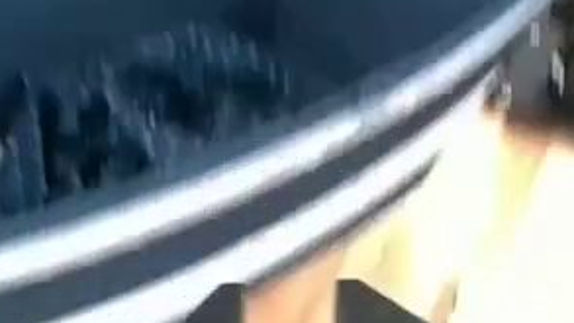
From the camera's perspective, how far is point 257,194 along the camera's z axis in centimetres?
27.0

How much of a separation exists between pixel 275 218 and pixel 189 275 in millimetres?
51

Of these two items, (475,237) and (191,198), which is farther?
(475,237)

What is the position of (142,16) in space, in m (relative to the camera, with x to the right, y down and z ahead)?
(-0.117, -0.116, 0.509)

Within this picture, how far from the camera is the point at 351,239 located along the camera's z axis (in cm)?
50.1

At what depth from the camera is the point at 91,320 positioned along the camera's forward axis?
289 millimetres

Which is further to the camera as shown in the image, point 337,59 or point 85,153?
point 337,59

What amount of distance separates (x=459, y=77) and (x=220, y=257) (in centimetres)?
15.1

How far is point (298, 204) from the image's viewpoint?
1.060 ft

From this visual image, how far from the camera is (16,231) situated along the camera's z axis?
7.74 inches

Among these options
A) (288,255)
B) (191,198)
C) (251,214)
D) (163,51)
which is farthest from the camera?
(163,51)

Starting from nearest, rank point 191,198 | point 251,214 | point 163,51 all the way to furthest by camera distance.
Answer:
1. point 191,198
2. point 251,214
3. point 163,51

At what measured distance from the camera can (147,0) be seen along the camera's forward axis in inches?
19.91

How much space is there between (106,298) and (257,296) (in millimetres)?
202

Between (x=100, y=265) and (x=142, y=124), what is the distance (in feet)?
0.686

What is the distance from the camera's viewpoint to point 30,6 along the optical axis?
0.441 metres

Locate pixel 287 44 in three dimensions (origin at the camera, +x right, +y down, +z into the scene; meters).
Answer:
(-0.002, -0.106, 0.589)

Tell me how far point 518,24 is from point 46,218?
0.252 meters

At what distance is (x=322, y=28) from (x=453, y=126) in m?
0.165

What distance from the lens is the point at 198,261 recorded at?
30.1 cm

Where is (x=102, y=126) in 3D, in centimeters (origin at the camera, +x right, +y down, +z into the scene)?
(-12.9, -2.4, 43.4)

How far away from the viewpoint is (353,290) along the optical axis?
0.333 feet

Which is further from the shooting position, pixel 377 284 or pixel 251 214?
pixel 377 284
